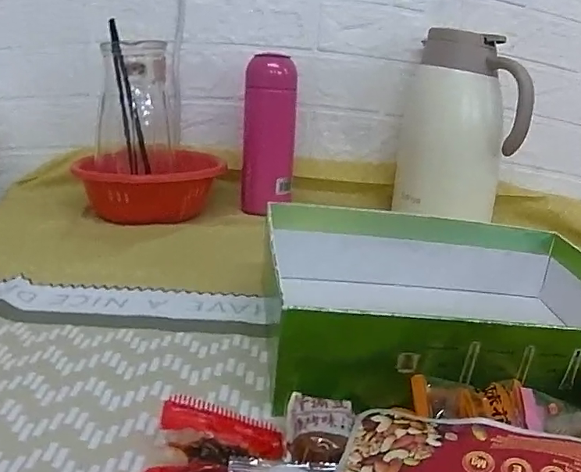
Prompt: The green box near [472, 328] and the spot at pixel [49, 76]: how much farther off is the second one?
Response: 43.7 centimeters

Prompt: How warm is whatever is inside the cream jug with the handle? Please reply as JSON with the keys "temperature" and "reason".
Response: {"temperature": null, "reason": "The photo can't show how warm the contents of the jug are."}

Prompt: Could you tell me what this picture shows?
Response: It shows a covered table against a white brick wall, with a glass jug standing in a red basket, a pink bottle, a cream jug with a handle, an open green box and some packaged snacks in front.

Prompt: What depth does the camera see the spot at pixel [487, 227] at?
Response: 51.7 centimeters

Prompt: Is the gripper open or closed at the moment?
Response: I can't tell, because no gripper fingers are clearly visible in the photo.

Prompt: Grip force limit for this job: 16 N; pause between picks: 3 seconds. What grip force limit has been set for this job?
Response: The grip force limit is set to 16 N.

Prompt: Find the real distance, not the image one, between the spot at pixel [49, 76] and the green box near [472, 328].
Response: 67.4 centimeters

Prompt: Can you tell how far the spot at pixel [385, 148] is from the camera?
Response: 79.3 centimeters

